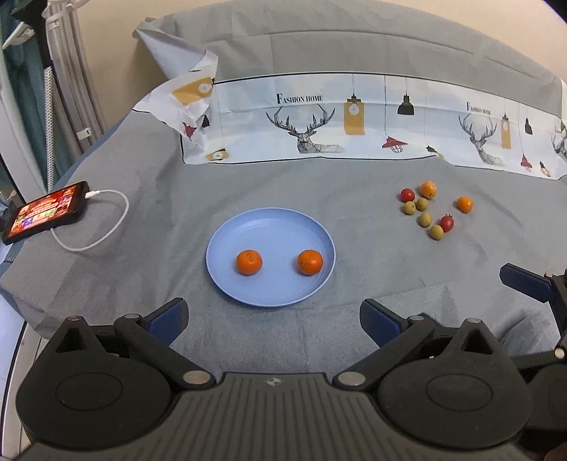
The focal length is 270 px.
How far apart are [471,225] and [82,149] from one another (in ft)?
3.748

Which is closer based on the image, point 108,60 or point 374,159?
point 374,159

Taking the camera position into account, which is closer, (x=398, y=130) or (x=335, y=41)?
(x=335, y=41)

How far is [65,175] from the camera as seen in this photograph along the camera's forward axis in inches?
13.64

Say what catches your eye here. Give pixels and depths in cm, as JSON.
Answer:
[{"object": "plate", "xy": [248, 222], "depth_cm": 46.0}]

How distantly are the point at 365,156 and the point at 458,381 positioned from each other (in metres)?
0.653

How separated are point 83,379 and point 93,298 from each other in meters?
0.266

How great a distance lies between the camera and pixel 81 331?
71mm

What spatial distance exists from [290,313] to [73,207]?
12.75 inches

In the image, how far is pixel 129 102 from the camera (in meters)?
0.808

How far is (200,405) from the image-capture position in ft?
0.161

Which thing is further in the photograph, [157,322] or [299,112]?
[299,112]

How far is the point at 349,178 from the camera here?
56.7cm

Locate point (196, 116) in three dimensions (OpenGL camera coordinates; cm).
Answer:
(-20.9, 31.7, -62.2)

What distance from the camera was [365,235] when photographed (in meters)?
0.449

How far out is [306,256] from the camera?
382mm

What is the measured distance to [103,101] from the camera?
2.594 ft

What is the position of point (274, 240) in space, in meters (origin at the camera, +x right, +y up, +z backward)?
(-0.003, -0.007, -0.437)
